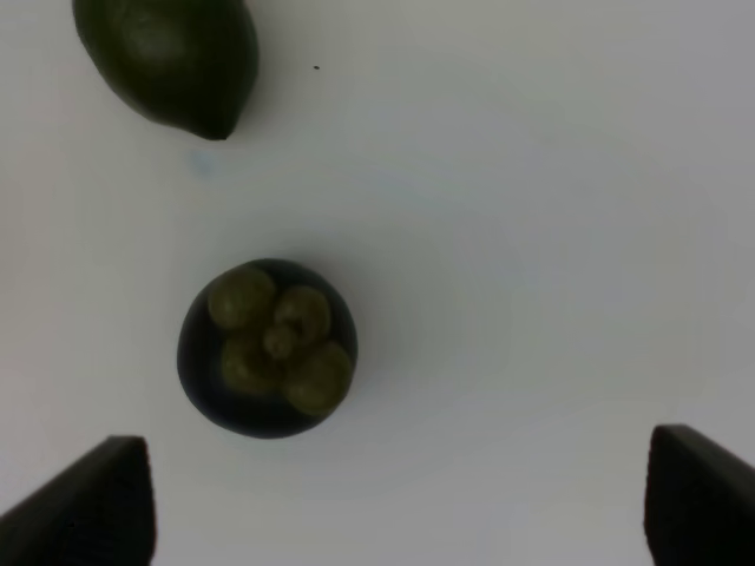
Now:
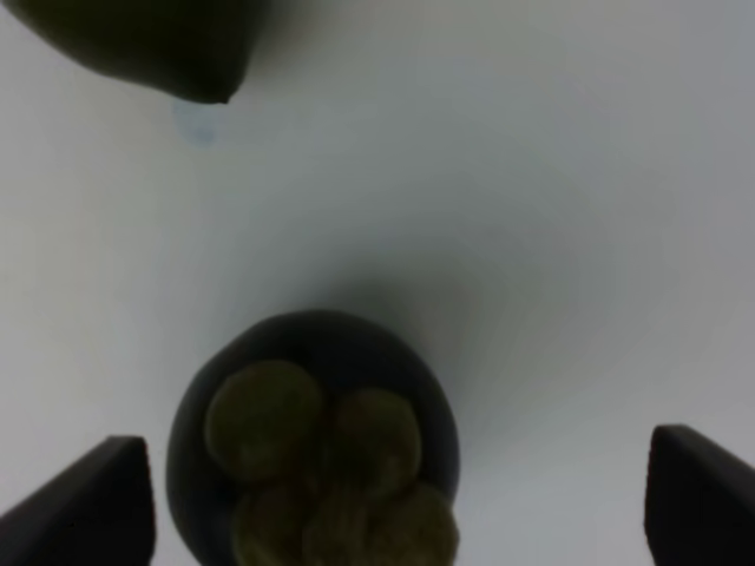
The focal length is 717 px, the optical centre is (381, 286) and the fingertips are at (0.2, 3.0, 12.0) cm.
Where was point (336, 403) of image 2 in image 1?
[282, 292]
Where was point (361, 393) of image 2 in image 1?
[297, 287]
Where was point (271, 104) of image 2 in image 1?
[252, 148]
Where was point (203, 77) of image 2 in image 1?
[210, 124]
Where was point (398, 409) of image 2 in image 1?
[317, 295]
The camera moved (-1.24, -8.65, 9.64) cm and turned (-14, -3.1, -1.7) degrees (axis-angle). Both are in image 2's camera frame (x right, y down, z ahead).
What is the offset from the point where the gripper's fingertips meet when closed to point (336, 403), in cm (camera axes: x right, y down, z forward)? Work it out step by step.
In image 1: (282, 292)
Lens distortion: small
Corrected for the turn = (282, 292) rotated by (14, 3.1, 1.7) degrees = (322, 112)
Shift in y = 112 - 403 = -291 px
Pixels from centre = 112 - 286 = -174 px
Depth = (focal length * move down - pixels from centre * move ahead) / shift = (717 * (-8.65) - (-174) * 9.64) / (-291) = (-6202.05 - (-1677.36)) / (-291) = -4524.69 / (-291) = 15.5 cm
Right of the camera = (x - centre x) * depth / focal length = (336 - 381) * 15.5 / 717 = -1.0 cm
Down from the camera = (y - centre y) * depth / focal length = (403 - 286) * 15.5 / 717 = 2.5 cm
Offset = (right, down, depth) - fingertips = (-1.0, 2.5, 15.5) - (0.2, 3.0, 12.0) = (-1.2, -0.5, 3.5) cm
Between the fingers? no
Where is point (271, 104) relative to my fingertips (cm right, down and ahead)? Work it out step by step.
In image 1: (252, 148)
Lens distortion: small
Corrected for the turn = (252, 148) rotated by (14, 3.1, 1.7) degrees = (290, -48)
Shift in y = -48 - 104 = -152 px
Pixels from centre = -48 - 286 = -334 px
Depth = (focal length * move down - pixels from centre * move ahead) / shift = (717 * (-8.65) - (-334) * 9.64) / (-152) = (-6202.05 - (-3219.76)) / (-152) = -2982.29 / (-152) = 19.6 cm
Right of the camera = (x - centre x) * depth / focal length = (271 - 381) * 19.6 / 717 = -3.0 cm
Down from the camera = (y - centre y) * depth / focal length = (104 - 286) * 19.6 / 717 = -5.0 cm
Offset = (right, down, depth) - fingertips = (-3.0, -5.0, 19.6) - (0.2, 3.0, 12.0) = (-3.2, -8.0, 7.6) cm
Between the fingers? no
